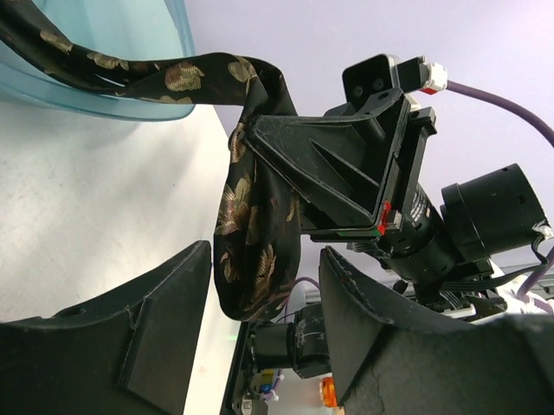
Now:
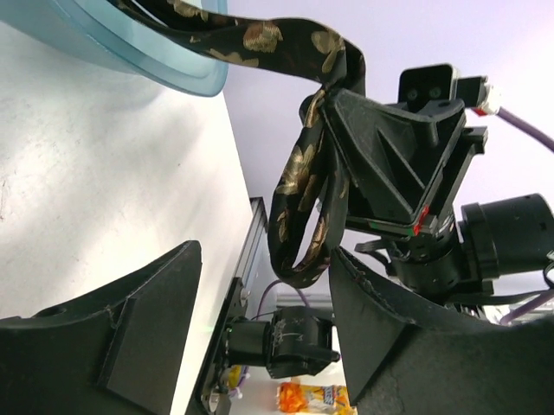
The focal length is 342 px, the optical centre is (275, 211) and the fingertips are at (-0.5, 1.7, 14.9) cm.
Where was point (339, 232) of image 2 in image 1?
[295, 254]
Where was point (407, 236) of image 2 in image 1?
[376, 237]
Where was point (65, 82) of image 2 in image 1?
[39, 131]
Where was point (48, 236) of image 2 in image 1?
[44, 280]
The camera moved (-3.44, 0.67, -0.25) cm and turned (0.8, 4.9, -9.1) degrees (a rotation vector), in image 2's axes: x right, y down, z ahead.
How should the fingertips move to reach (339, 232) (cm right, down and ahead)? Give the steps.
Same point in image 1: (295, 254)
Lens distortion: small
With the camera's turn undone = (295, 254) rotated by (-0.8, -4.9, 9.1) degrees = (258, 259)
Parallax in x = 258 - 339 = -81 px
Pixels from centre = 258 - 275 = -17 px
Depth = (focal length * move right - pixels from centre * move ahead) / parallax = (342 * (-3.44) - (-17) * (-0.25)) / (-81) = (-1176.48 - 4.25) / (-81) = -1180.73 / (-81) = 14.6 cm
Right of the camera = (x - centre x) * depth / focal length = (339 - 275) * 14.6 / 342 = 2.7 cm
Down from the camera = (y - centre y) * depth / focal length = (232 - 211) * 14.6 / 342 = 0.9 cm
From the fingertips = (right, down, depth) - fingertips = (2.7, 0.9, 14.6) - (-0.5, 1.7, 14.9) = (3.2, -0.8, -0.3) cm
If I closed now, would that point be between the fingertips? maybe
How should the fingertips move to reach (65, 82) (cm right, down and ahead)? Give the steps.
Same point in image 1: (39, 131)
Lens distortion: small
With the camera's turn undone = (39, 131) rotated by (-0.8, -4.9, 9.1) degrees = (11, 90)
Parallax in x = 11 - 65 = -54 px
Pixels from centre = 11 - 275 = -264 px
Depth = (focal length * move right - pixels from centre * move ahead) / parallax = (342 * (-3.44) - (-264) * (-0.25)) / (-54) = (-1176.48 - 66) / (-54) = -1242.48 / (-54) = 23.0 cm
Right of the camera ≈ -14.3 cm
Down from the camera ≈ -8.9 cm
From the fingertips = (right, down, depth) - fingertips = (-14.3, -8.9, 23.0) - (-0.5, 1.7, 14.9) = (-13.8, -10.6, 8.1) cm
If I closed now, would that point be between the fingertips? no
